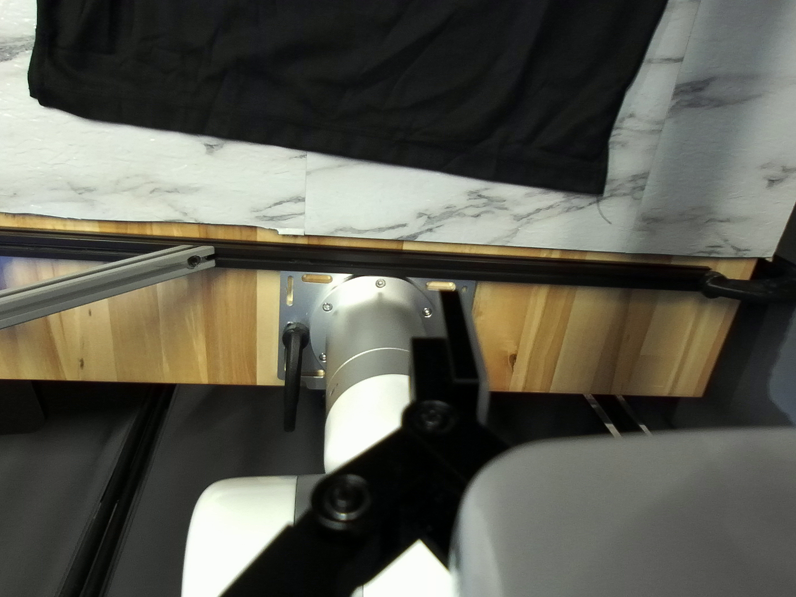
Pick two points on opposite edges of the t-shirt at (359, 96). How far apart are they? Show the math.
Actual span ≈ 47.1 cm
Edges: (33, 96), (623, 96)
Span in the image = 623 - 33 = 590 px
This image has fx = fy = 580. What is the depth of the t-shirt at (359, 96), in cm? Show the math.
Depth = focal length × actual span / span in the image = 580 × 47.1 / 590 = 46.3 cm
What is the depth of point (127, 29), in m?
0.43
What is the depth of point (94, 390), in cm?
63.4
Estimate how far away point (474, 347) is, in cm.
12.1
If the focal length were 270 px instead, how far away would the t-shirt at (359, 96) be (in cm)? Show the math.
Depth = focal length × actual span / span in the image = 270 × 47.1 / 590 = 21.6 cm
